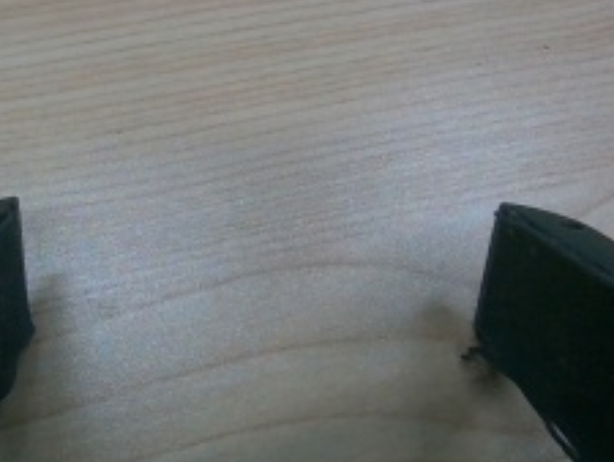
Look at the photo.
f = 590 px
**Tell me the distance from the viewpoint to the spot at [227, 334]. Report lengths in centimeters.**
Somewhere near 12.3 centimeters.

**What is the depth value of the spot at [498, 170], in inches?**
I'd say 6.0 inches.

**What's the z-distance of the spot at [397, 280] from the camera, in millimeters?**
It's 135 millimeters away.

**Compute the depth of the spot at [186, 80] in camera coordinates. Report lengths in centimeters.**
I'd say 14.5 centimeters.

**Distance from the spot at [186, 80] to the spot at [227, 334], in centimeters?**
roughly 6.5 centimeters

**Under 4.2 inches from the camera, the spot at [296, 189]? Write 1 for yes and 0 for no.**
0

